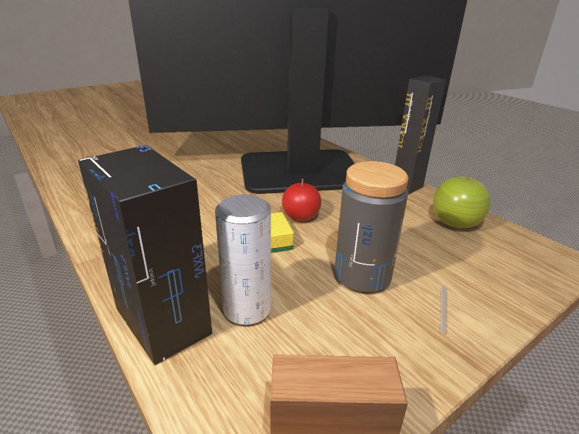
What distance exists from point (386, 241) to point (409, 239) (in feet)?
0.52

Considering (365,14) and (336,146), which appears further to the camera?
(336,146)

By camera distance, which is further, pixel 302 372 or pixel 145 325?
pixel 145 325

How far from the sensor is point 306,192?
1.943ft

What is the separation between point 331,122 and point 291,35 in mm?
168

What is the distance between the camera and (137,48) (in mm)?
625

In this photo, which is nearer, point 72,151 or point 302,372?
point 302,372

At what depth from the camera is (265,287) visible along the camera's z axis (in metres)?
0.42

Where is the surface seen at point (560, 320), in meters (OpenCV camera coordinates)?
(0.318, 0.121, 0.478)

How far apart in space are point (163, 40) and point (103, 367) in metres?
1.14

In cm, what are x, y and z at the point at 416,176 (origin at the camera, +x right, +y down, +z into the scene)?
(21.8, -6.9, 69.9)

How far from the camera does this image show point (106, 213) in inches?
13.41

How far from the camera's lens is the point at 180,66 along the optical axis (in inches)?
25.49

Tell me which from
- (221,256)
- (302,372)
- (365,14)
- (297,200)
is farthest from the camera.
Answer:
(365,14)

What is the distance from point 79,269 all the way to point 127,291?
0.17 metres

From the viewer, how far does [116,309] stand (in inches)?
17.73

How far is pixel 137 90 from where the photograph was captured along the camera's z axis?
4.206ft

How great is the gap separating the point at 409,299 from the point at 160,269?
0.29 m

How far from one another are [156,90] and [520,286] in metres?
0.60

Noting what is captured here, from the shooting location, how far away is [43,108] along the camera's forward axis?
1099 millimetres

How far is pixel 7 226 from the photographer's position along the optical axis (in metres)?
2.07

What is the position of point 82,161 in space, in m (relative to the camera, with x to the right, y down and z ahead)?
(-0.181, -0.048, 0.356)

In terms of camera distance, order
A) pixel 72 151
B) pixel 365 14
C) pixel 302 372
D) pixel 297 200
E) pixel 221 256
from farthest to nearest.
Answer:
pixel 72 151 > pixel 365 14 > pixel 297 200 > pixel 221 256 > pixel 302 372
